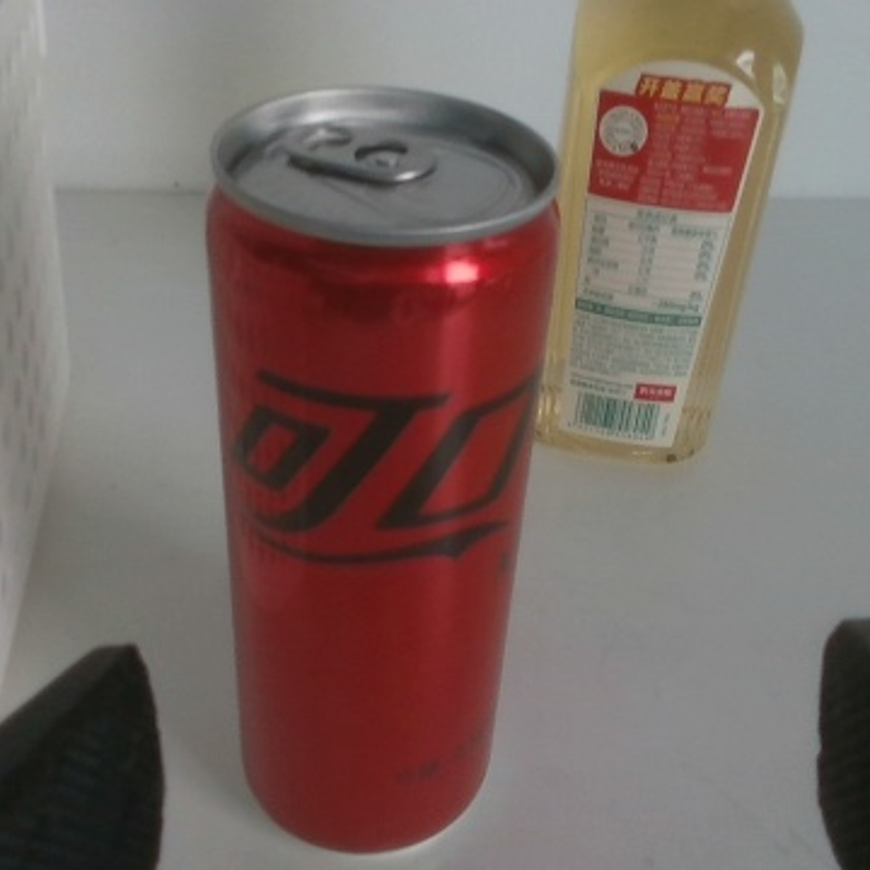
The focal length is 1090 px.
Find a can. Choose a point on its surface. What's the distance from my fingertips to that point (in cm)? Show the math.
Where the fingertips would meet: pixel (492, 720), depth ≈ 11.9 cm
Can: pixel (380, 460), depth ≈ 16.8 cm
Ahead = object depth - fingertip depth = 16.8 - 11.9 = 4.9 cm
Right of the fingertips ≈ -1.6 cm
Down from the fingertips ≈ -2.7 cm
Distance = √(ahead² + right² + down²) = √(4.9² + (-1.6)² + (-2.7)²) = 5.8 cm
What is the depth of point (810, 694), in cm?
28.3
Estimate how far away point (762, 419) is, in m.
0.386
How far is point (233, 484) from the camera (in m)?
0.186
